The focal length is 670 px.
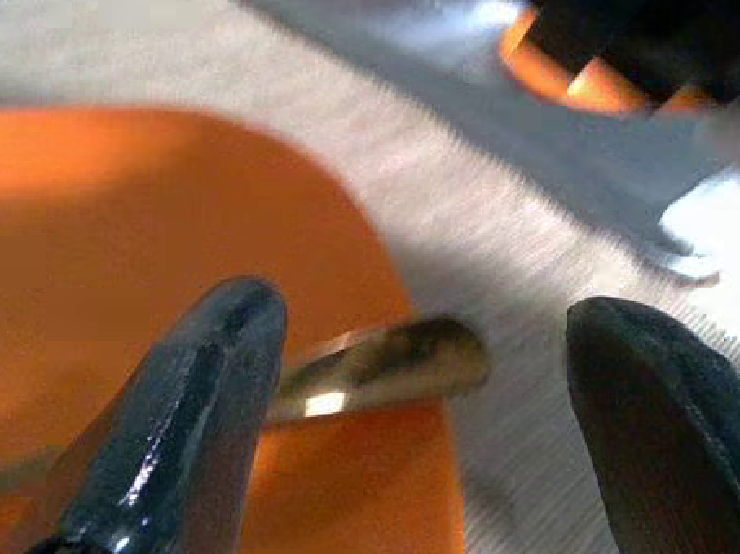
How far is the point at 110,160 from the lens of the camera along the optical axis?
172mm

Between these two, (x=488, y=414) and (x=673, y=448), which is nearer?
(x=673, y=448)

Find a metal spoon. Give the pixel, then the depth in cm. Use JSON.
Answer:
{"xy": [382, 365], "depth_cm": 12.6}

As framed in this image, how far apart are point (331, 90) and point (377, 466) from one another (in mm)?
143

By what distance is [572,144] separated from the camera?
209mm

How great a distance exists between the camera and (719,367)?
74 millimetres

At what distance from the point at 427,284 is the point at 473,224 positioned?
0.028 metres

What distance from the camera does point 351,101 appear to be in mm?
222

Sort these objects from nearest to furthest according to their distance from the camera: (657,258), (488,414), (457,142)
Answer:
(488,414) → (657,258) → (457,142)

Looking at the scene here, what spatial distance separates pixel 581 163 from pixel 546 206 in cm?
2.0

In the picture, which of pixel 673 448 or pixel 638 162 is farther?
pixel 638 162

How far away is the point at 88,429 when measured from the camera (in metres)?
0.067

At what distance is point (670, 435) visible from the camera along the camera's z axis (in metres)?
0.072

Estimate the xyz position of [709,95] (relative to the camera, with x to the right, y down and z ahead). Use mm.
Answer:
(46, -24, 88)

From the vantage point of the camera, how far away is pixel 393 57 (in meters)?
0.241

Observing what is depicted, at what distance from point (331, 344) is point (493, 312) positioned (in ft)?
0.170

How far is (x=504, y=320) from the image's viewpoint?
0.164 meters

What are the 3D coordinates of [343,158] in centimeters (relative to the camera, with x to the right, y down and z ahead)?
(-0.8, -3.6, 20.1)
